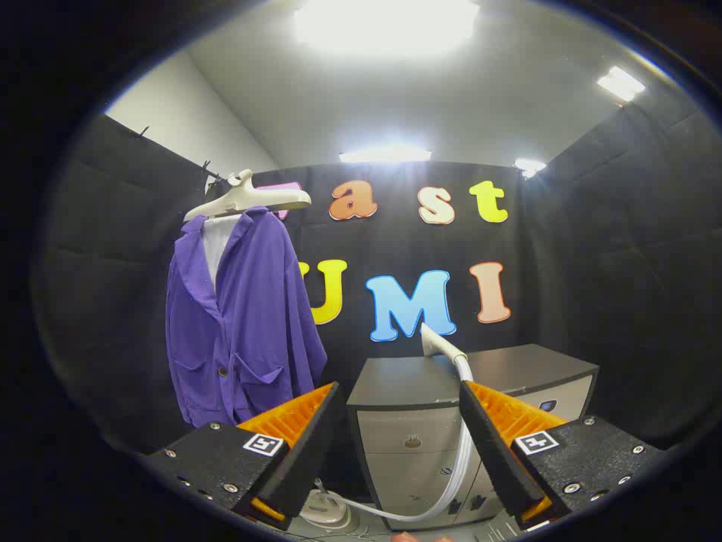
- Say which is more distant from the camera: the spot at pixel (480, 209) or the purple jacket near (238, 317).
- the spot at pixel (480, 209)
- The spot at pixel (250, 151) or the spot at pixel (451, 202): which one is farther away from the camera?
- the spot at pixel (250, 151)
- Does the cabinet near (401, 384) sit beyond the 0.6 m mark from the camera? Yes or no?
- no
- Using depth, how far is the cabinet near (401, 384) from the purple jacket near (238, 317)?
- 0.349 m
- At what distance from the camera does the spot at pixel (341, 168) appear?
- 1.196 m
